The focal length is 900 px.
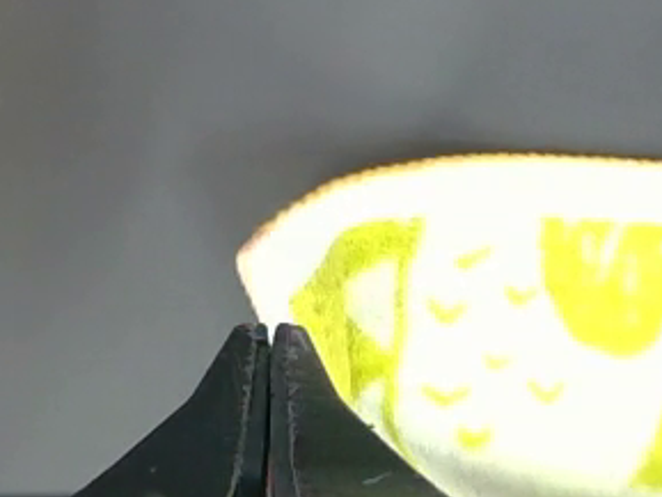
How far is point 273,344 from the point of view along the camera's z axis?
0.439 feet

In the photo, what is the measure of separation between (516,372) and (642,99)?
2.95 inches

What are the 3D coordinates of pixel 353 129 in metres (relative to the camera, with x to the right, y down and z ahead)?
(0.005, -0.028, 0.212)

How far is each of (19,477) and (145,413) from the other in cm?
3.5

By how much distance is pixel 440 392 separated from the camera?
0.233m

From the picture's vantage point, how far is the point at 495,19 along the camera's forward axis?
0.695ft

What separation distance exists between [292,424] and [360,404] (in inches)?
5.18

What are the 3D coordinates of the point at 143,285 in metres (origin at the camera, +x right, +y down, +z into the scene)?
(-0.045, 0.009, 0.211)

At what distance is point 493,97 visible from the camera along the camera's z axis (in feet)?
0.710

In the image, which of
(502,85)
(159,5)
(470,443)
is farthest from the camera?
(470,443)

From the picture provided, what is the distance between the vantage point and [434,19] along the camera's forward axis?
209 mm

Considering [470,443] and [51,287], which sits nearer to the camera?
[51,287]

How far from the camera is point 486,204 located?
0.220m

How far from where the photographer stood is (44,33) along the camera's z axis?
0.193 metres

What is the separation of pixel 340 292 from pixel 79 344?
6.4 centimetres

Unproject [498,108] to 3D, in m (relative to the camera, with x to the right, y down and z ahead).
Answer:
(0.040, -0.034, 0.217)

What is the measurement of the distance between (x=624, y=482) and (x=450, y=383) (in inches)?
2.38

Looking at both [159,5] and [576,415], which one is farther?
[576,415]

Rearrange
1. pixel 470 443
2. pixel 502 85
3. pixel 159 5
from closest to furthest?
pixel 159 5, pixel 502 85, pixel 470 443

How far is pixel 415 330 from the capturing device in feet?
0.743

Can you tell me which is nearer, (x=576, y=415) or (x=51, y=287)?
(x=51, y=287)

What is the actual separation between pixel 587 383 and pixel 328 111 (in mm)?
101

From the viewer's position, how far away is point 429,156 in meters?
0.217
